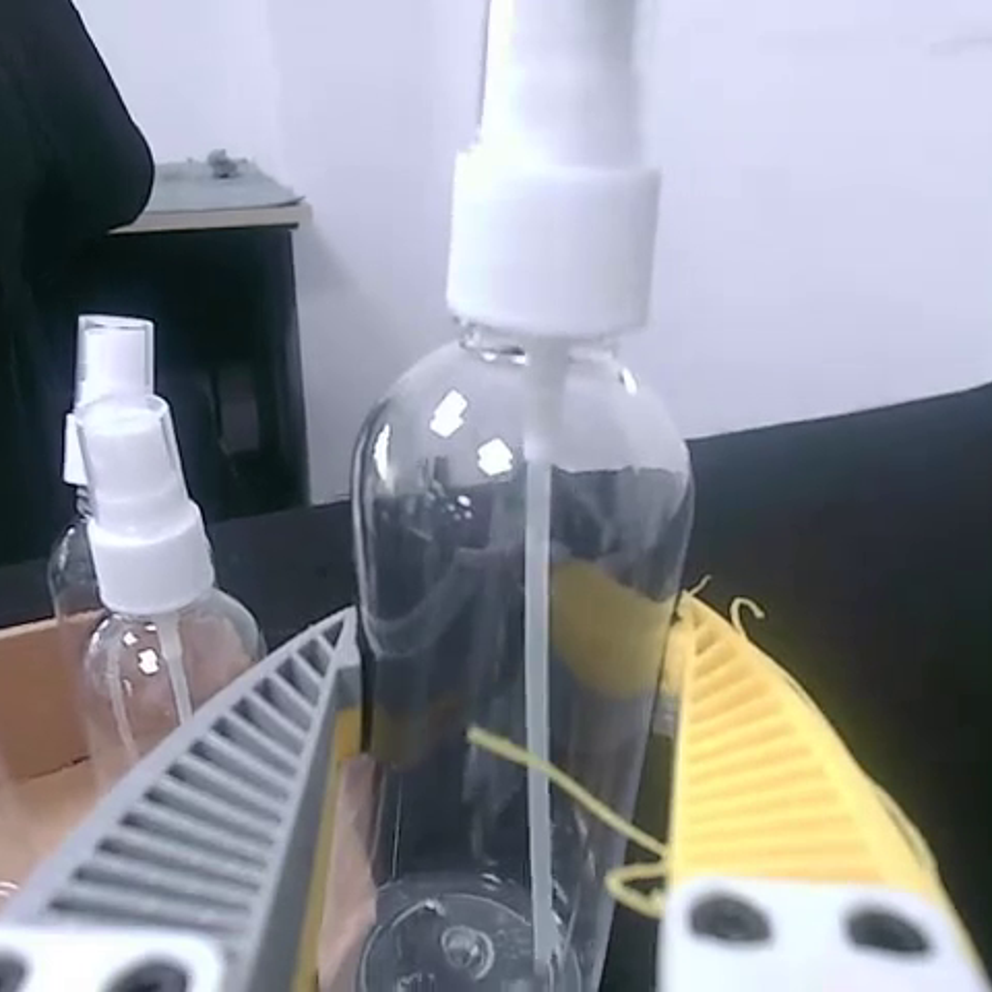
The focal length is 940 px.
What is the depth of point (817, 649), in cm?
40.0
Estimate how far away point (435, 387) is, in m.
0.109
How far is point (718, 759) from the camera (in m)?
0.099
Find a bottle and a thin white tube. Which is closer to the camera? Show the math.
Bottle: pixel (521, 480), depth ~ 10.3 cm
Thin white tube: pixel (168, 625), depth ~ 21.4 cm
Compare the depths: 10.3 < 21.4
Closer: bottle
